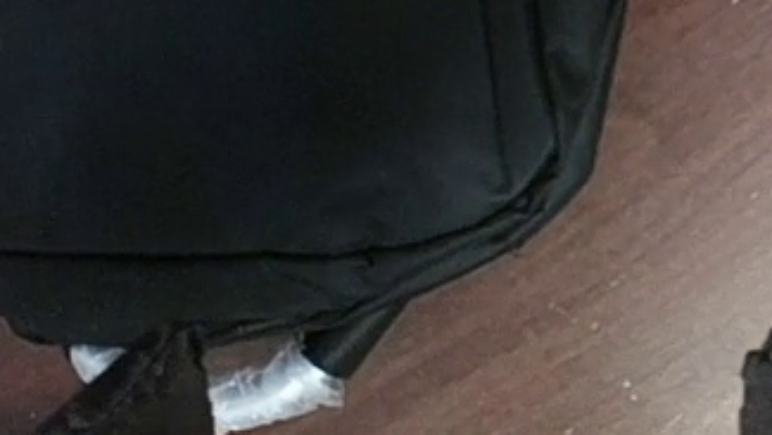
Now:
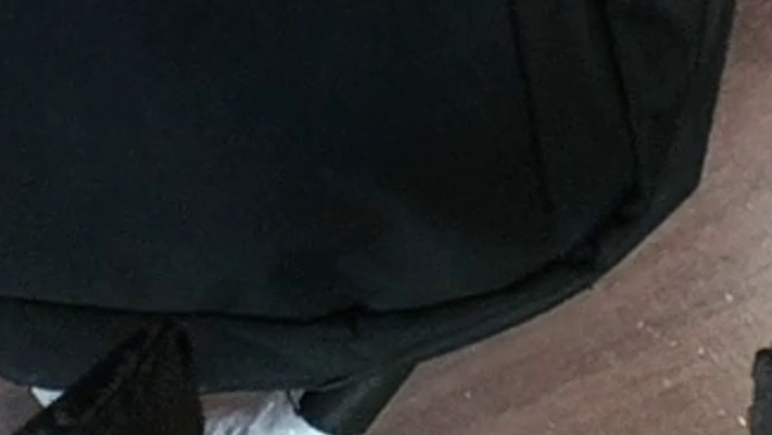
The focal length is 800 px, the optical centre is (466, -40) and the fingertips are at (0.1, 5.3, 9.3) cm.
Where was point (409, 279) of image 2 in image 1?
[410, 222]
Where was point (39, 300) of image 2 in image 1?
[121, 261]
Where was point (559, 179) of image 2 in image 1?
[512, 152]
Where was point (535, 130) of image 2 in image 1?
[498, 121]
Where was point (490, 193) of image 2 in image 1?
[470, 161]
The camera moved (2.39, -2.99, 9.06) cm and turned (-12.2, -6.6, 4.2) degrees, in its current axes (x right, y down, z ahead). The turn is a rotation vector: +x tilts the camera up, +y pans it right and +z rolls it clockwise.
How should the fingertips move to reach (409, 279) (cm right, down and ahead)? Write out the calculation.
In image 1: (410, 222)
Lens distortion: large, but it has little effect on this depth
With the camera's turn undone = (410, 222) rotated by (12.2, 6.6, -4.2) degrees = (515, 43)
Disparity in y = 43 − 279 = -236 px
Pixels from centre = 43 − (-40) = 83 px
Depth = (focal length × move down − pixels from centre × move ahead) ÷ disparity = (800 × (-2.99) − 83 × 9.06) ÷ (-236) = (-2392 − 751.98) ÷ (-236) = -3143.98 ÷ (-236) = 13.3 cm
Right of the camera ≈ -1.0 cm
Down from the camera ≈ 5.6 cm
From the fingertips = (right, down, depth) − fingertips = (-1.0, 5.6, 13.3) − (0.1, 5.3, 9.3) = (-1.1, 0.3, 4.0) cm
Would the fingertips close on that exact spot? no
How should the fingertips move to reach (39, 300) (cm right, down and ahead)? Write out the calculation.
In image 1: (121, 261)
Lens distortion: too large to triangulate
Depth ≈ 16.1 cm
Right of the camera ≈ -10.2 cm
Down from the camera ≈ 8.1 cm
From the fingertips = (right, down, depth) − fingertips = (-10.2, 8.1, 16.1) − (0.1, 5.3, 9.3) = (-10.3, 2.8, 6.8) cm
Would the fingertips close on that exact spot? no
